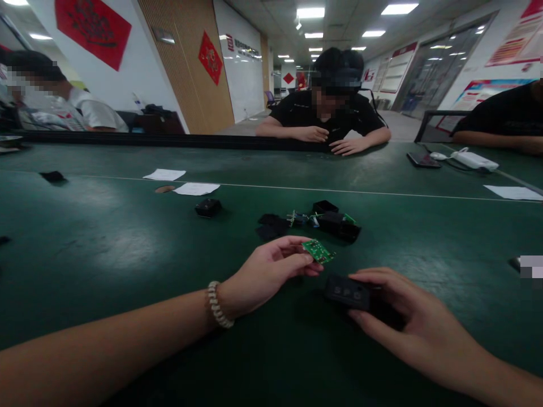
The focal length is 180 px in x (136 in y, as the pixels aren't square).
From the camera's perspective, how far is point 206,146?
0.795 m

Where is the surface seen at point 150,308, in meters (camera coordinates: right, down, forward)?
(-0.123, 0.144, 0.198)

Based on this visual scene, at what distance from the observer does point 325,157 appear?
0.697 metres

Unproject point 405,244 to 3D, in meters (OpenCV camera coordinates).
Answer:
(0.247, 0.100, 0.324)

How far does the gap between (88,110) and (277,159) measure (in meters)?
1.443

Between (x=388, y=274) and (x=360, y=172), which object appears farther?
(x=360, y=172)

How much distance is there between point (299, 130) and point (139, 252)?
2.467 ft

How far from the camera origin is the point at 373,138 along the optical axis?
0.732 meters

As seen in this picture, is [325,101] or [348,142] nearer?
[348,142]

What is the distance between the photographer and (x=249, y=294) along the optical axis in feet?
0.659

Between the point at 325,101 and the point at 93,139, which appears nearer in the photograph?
the point at 325,101

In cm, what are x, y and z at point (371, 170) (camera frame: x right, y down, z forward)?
(33.3, -14.6, 58.1)

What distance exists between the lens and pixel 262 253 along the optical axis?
0.240 meters

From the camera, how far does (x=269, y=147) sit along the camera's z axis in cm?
76.5

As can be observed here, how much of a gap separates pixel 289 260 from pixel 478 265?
318mm

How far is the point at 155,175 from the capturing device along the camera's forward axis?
59.0 cm

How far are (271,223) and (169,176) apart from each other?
16.29 inches

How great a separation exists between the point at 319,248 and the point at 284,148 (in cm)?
64.1

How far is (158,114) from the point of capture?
2.188m

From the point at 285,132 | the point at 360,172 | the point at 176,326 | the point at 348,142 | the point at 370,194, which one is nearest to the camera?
the point at 176,326

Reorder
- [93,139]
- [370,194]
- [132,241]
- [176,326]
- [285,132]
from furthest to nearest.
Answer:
[93,139] > [285,132] > [370,194] > [132,241] > [176,326]

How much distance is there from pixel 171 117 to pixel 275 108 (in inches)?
78.07

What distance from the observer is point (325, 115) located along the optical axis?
2.889 feet
